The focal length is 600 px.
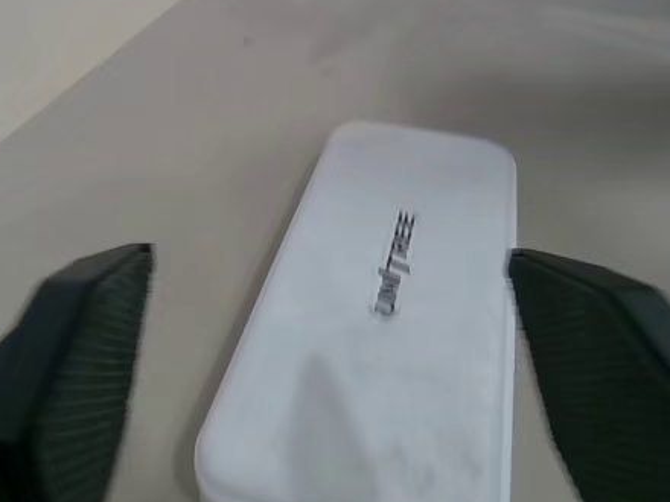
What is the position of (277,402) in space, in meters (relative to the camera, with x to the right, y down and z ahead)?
(-0.015, 0.040, 0.161)

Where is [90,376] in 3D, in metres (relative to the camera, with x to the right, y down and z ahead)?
(-0.029, 0.015, 0.070)

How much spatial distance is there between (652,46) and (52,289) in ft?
1.383

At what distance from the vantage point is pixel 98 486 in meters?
0.072

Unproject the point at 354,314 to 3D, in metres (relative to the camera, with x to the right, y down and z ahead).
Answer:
(0.005, 0.019, 0.187)

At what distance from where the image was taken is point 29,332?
6.7cm

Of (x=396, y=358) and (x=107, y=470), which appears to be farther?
(x=396, y=358)

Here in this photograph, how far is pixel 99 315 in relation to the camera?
7.3cm

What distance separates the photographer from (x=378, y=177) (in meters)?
0.239

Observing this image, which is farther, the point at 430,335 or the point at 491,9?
the point at 491,9

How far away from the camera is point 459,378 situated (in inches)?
6.75

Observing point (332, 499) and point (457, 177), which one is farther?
point (457, 177)

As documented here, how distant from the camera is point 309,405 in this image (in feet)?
0.529

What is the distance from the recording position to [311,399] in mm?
162

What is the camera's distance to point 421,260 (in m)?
0.207

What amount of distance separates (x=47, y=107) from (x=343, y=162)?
185mm

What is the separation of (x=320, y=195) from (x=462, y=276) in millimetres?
61

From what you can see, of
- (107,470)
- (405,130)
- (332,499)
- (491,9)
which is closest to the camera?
(107,470)

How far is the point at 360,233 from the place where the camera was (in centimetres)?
21.4

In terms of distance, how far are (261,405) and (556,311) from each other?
9.4 cm

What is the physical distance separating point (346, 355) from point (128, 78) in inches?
9.68

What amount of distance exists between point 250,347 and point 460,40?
28.6 cm

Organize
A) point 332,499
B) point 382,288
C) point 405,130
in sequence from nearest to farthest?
1. point 332,499
2. point 382,288
3. point 405,130
